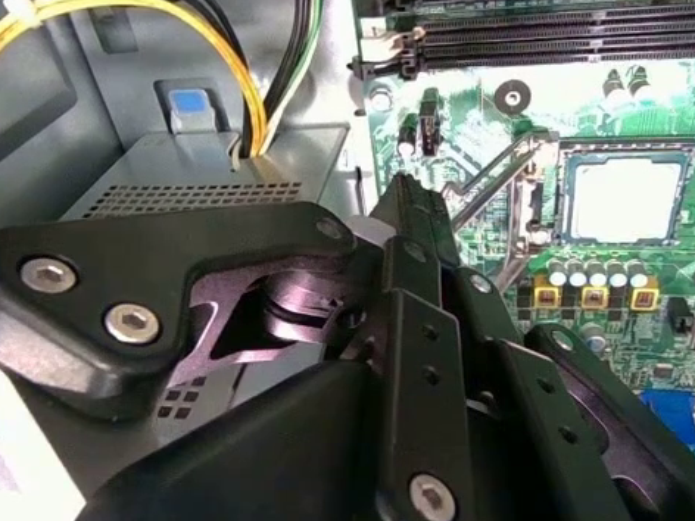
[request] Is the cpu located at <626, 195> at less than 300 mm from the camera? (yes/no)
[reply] yes
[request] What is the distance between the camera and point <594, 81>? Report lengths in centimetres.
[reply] 18.0 cm
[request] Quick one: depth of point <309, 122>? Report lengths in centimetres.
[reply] 21.9 cm
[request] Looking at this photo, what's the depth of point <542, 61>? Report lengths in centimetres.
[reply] 17.3 cm
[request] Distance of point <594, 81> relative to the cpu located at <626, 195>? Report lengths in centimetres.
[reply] 4.1 cm
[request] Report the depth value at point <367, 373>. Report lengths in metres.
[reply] 0.087 m
